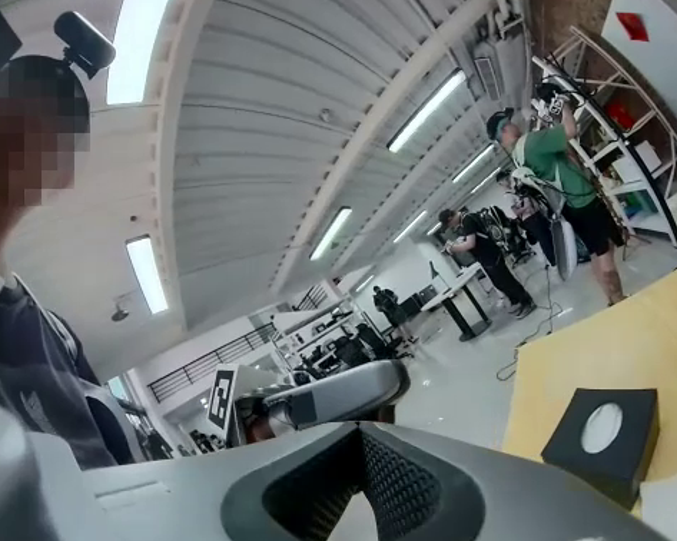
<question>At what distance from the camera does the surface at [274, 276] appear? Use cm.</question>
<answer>428.9 cm</answer>
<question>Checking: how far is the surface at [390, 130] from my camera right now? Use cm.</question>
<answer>267.8 cm</answer>
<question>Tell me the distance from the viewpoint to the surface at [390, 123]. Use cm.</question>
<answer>256.2 cm</answer>
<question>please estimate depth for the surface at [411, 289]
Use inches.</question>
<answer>170.7 in</answer>
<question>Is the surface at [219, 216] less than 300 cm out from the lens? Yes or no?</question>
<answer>yes</answer>
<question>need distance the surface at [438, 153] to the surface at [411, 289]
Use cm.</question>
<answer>273.1 cm</answer>
